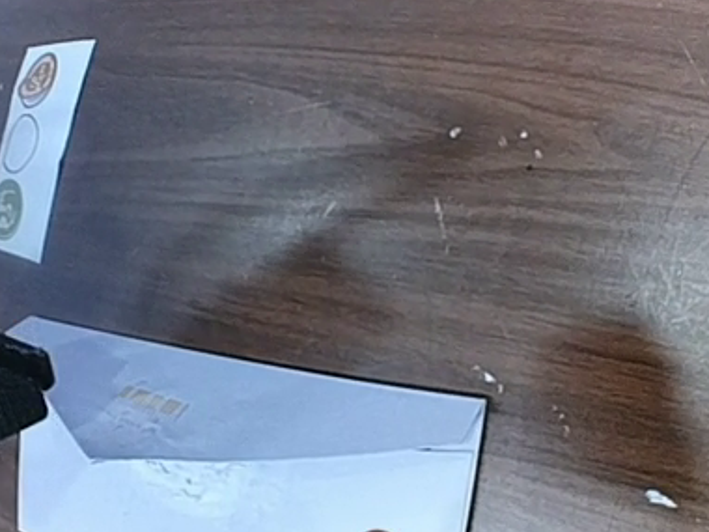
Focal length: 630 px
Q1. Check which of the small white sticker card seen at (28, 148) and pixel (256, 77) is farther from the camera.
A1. The small white sticker card seen at (28, 148) lies farther out.

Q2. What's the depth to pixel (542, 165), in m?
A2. 0.179 m.

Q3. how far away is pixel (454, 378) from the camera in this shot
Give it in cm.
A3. About 18.4 cm.

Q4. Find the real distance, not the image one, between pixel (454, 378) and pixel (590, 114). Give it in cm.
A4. About 8.7 cm.

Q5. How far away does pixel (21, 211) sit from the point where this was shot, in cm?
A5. Estimated at 29.5 cm.

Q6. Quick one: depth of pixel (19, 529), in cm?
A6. I'd estimate 27.4 cm.

